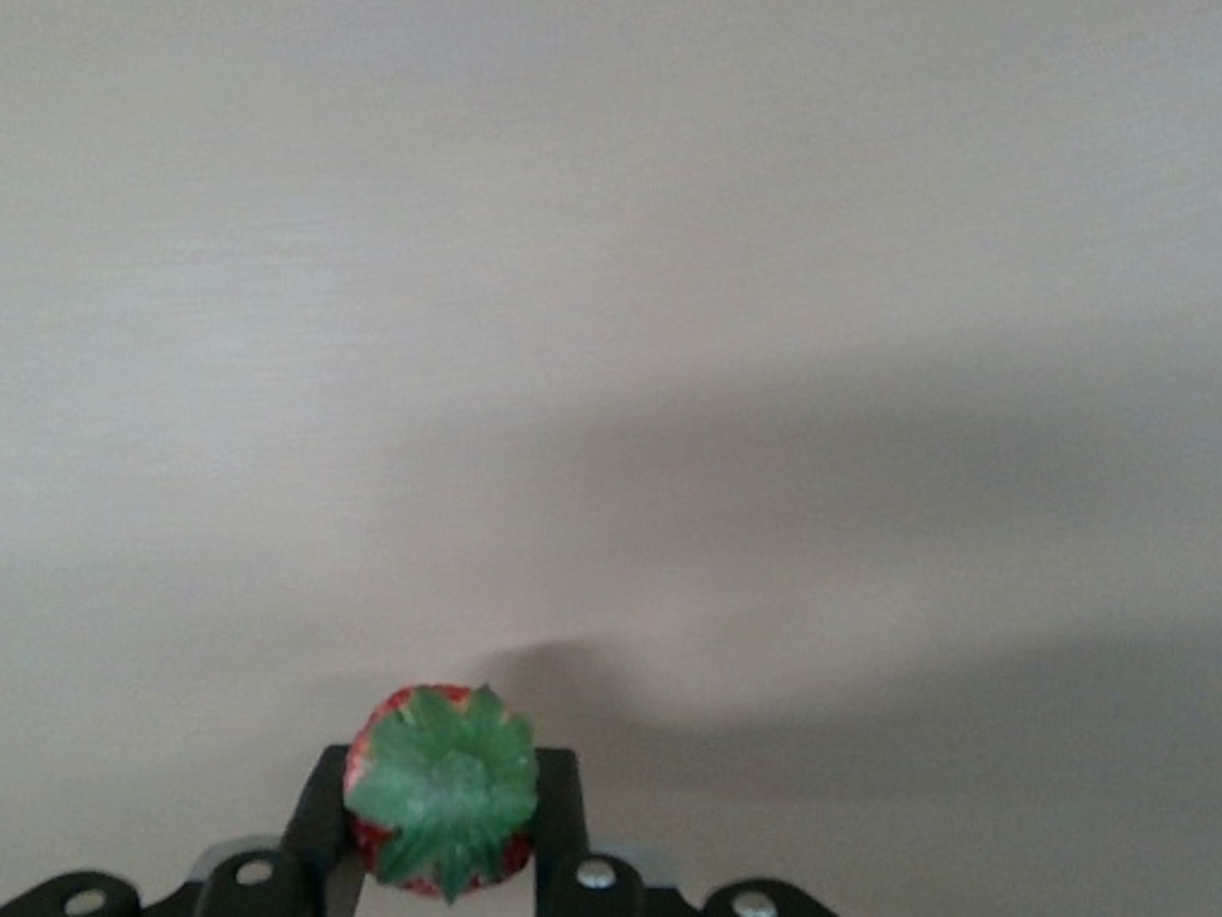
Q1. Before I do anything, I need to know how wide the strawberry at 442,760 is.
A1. 27 mm

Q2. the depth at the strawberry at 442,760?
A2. 128 mm

